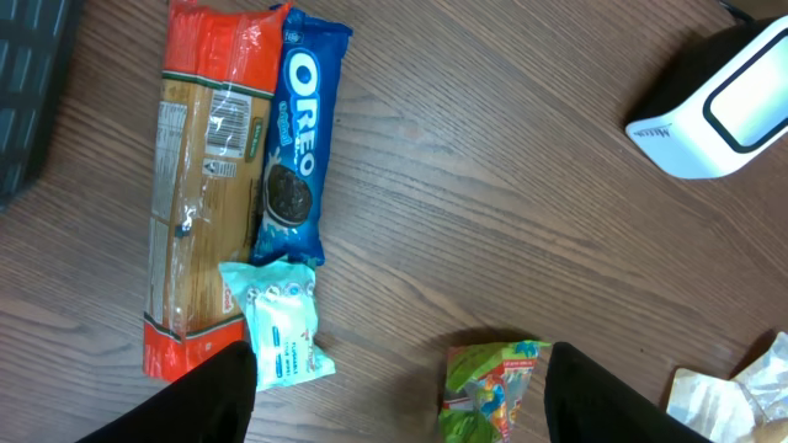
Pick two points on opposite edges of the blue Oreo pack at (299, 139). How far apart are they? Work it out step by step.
Physical size ~ 4.6 cm
Opposite edges: (267, 136), (328, 143)
Size in the image = sqrt((328 - 267)**2 + (143 - 136)**2) = 61 px
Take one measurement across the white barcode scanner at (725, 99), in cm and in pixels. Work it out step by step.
Physical size ~ 10.8 cm
Opposite edges: (688, 51), (764, 149)
Size in the image = sqrt((764 - 688)**2 + (149 - 51)**2) = 124 px
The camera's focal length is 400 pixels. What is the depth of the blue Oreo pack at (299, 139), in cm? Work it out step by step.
Distance = focal length * physical size / size in the image = 400 * 4.6 / 61 = 30.2 cm
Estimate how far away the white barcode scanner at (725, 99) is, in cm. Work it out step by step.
Distance = focal length * physical size / size in the image = 400 * 10.8 / 124 = 34.8 cm
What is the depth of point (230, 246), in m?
0.303
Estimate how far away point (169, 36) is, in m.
0.272
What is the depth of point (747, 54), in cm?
30.9
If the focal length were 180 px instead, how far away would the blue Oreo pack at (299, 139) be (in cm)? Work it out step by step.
Distance = focal length * physical size / size in the image = 180 * 4.6 / 61 = 13.6 cm
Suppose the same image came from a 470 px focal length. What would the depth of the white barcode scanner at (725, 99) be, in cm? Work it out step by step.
Distance = focal length * physical size / size in the image = 470 * 10.8 / 124 = 40.9 cm
